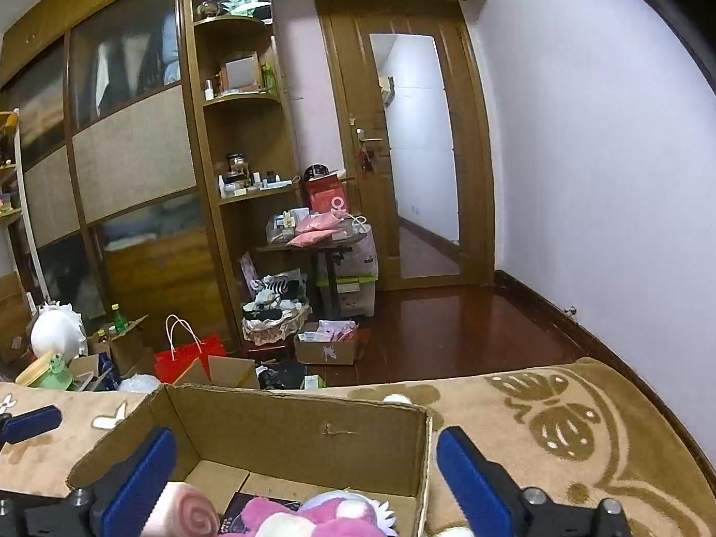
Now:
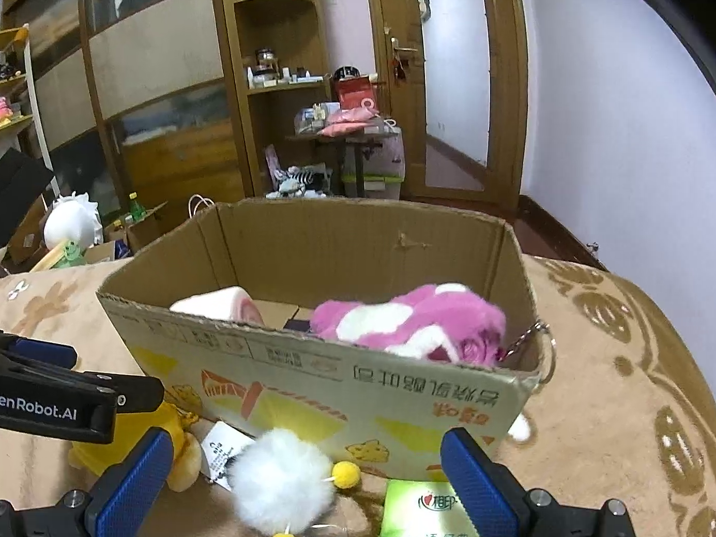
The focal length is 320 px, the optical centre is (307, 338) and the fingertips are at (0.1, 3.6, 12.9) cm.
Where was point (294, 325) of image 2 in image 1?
[238, 501]
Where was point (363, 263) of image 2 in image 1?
[297, 444]
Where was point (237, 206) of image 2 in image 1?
[182, 389]
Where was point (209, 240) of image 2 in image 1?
[161, 419]
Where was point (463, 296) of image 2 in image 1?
[354, 527]
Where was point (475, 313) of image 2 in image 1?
out of view
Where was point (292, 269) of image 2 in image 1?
[239, 443]
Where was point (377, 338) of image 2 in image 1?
out of view
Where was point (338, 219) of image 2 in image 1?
[268, 408]
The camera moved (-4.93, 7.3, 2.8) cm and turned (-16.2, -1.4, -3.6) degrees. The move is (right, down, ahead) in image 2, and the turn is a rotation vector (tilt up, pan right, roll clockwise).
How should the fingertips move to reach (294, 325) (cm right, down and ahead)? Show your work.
Same point in image 1: (238, 501)
Lens distortion: too large to triangulate
Depth by eye ≈ 25.4 cm
Right of the camera = (x − centre x) × depth ÷ focal length = (294 − 307) × 25.4 ÷ 320 = -1.0 cm
Down from the camera = (y − centre y) × depth ÷ focal length = (325 − 338) × 25.4 ÷ 320 = -1.0 cm
From the fingertips = (right, down, depth) − fingertips = (-1.0, -1.0, 25.4) − (0.1, 3.6, 12.9) = (-1.1, -4.6, 12.5) cm
Is that point where the fingertips would close? no
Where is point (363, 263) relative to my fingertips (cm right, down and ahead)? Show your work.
Same point in image 1: (297, 444)
Lens distortion: too large to triangulate
Depth by eye ≈ 24.6 cm
Right of the camera ≈ 4.4 cm
Down from the camera ≈ -6.0 cm
From the fingertips = (right, down, depth) − fingertips = (4.4, -6.0, 24.6) − (0.1, 3.6, 12.9) = (4.3, -9.6, 11.7) cm
Is that point where the fingertips would close? no
